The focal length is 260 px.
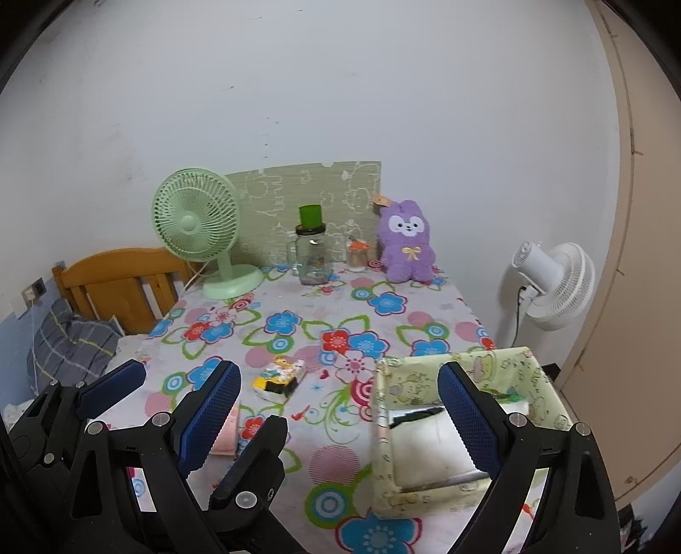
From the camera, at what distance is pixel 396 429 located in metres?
0.243

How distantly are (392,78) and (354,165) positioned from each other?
0.905ft

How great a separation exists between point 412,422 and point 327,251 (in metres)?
0.452

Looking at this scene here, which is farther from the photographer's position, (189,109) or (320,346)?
(189,109)

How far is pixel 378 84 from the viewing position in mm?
513

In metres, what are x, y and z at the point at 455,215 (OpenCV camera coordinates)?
(0.341, -0.224, 0.687)

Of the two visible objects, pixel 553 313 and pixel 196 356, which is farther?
pixel 553 313

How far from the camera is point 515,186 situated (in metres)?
0.629

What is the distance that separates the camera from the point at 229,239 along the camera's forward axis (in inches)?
20.68

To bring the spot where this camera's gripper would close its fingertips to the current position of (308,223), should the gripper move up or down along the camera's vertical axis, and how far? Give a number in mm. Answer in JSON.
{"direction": "up", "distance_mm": 191}

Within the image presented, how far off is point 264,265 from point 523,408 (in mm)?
726

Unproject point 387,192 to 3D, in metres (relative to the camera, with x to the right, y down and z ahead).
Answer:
(0.131, -0.268, 0.665)

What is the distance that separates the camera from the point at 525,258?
1.923 feet

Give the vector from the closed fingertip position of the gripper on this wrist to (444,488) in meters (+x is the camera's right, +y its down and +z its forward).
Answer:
(0.076, 0.107, 0.011)

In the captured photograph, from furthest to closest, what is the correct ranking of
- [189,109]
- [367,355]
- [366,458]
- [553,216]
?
1. [553,216]
2. [189,109]
3. [367,355]
4. [366,458]

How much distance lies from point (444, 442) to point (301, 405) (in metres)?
0.202

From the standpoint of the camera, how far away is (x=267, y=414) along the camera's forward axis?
0.321 m

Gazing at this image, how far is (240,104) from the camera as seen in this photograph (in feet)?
1.742

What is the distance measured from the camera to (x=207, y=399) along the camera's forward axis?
3.19 inches

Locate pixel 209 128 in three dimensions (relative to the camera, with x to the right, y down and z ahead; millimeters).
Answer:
(-355, -452, 556)

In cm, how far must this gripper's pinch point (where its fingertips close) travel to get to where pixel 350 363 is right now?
28.4

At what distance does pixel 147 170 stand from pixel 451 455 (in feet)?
3.158

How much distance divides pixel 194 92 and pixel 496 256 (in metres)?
1.056

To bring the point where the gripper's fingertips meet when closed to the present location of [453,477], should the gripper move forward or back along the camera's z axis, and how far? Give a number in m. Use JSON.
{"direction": "forward", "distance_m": 0.044}

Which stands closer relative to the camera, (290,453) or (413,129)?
(290,453)

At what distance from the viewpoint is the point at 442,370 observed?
0.357 feet

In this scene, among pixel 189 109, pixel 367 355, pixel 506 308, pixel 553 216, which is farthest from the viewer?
pixel 506 308
